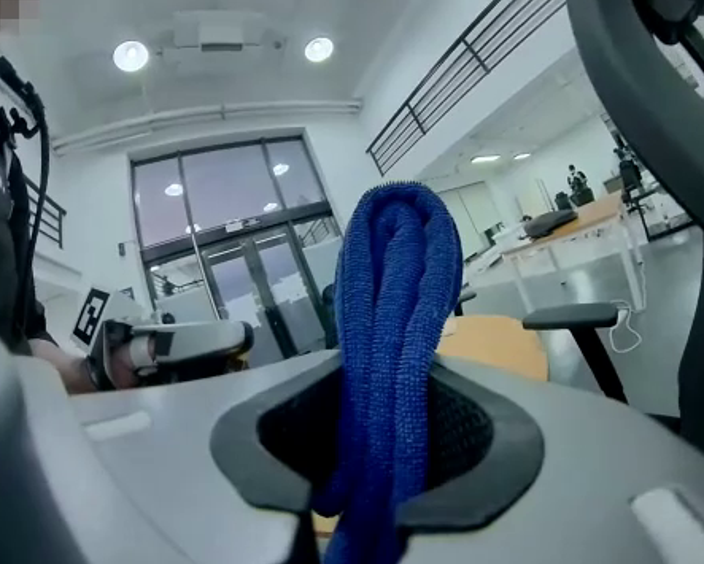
Query: Compute the depth of point <299, 282> in camera coordinates. Answer in m. Tell me briefly.
Result: It's 4.36 m away.
Query: Work out how far point <363, 65> is from the armrest seen at <574, 313>. Answer in m. Tell me briefly.
Result: Somewhere around 5.78 m.
Query: Which of these is closer to the viewer: point <363, 65> or the armrest seen at <574, 313>? Tell me briefly.
Result: The armrest seen at <574, 313>, by the look of it.
Query: Does the gap between the lens and point <547, 35> exceed 0.66 m? (yes/no)
Result: Yes.
Query: Which one is more distant from the lens: point <542, 258> or point <237, 27>? Tell me briefly.
Result: That would be point <542, 258>.
Query: depth from camera for point <402, 81>
Answer in m. Tell me briefly.
Result: Point <402, 81> sits about 3.41 m away.
Query: In this picture, how far from the camera is point <561, 142>, in m? Tell me briefly.
Result: I'd say 4.23 m.
